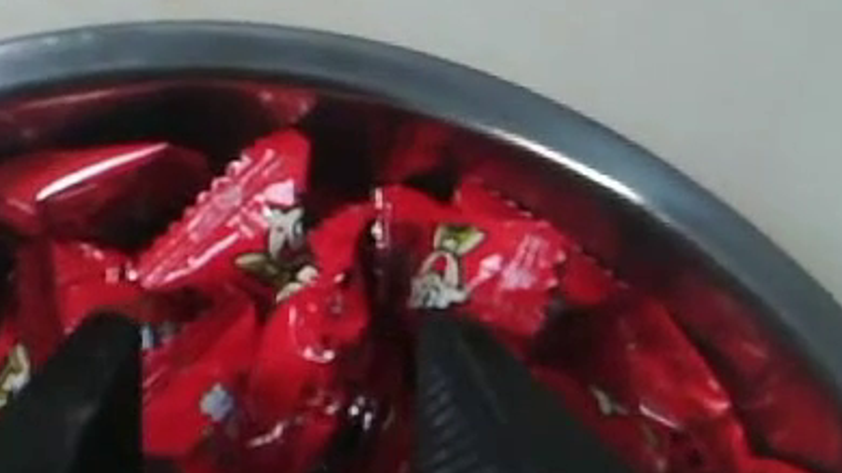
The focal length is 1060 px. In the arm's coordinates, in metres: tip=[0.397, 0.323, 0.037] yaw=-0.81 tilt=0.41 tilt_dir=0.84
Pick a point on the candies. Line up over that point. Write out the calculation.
Candies: at (257, 258)
Spot straight below the gripper: (284, 346)
Gap right in the picture: about -0.004 m
Gap up in the picture: about 0.012 m
Picture right, in the arm's axes = (cos(yaw), sin(yaw)) = (cos(-0.81), sin(-0.81)) = (0.689, -0.724)
Picture up, in the arm's axes = (-sin(yaw), cos(yaw)) = (0.724, 0.689)
Move = gap right * picture right + gap up * picture up = -0.004 * (0.689, -0.724) + 0.012 * (0.724, 0.689) = (0.006, 0.011) m
Goal = tip + move = (0.397, 0.323) + (0.006, 0.011) = (0.403, 0.334) m
Distance to move = sqrt(0.006^2 + 0.011^2) = 0.013 m
Lined up before the move (within 0.02 m)? 0.013 < 0.02, so yes
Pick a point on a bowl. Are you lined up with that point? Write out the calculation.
Bowl: at (249, 44)
Spot straight below the gripper: (284, 346)
Gap right in the picture: about -0.005 m
Gap up in the picture: about 0.041 m
Picture right, in the arm's axes = (cos(yaw), sin(yaw)) = (cos(-0.81), sin(-0.81)) = (0.689, -0.724)
Picture up, in the arm's axes = (-sin(yaw), cos(yaw)) = (0.724, 0.689)
Move = gap right * picture right + gap up * picture up = -0.005 * (0.689, -0.724) + 0.041 * (0.724, 0.689) = (0.026, 0.032) m
Goal = tip + move = (0.397, 0.323) + (0.026, 0.032) = (0.423, 0.355) m
Distance to move = sqrt(0.026^2 + 0.032^2) = 0.041 m
Lined up (within 0.02 m)? 0.041 >= 0.02, so no
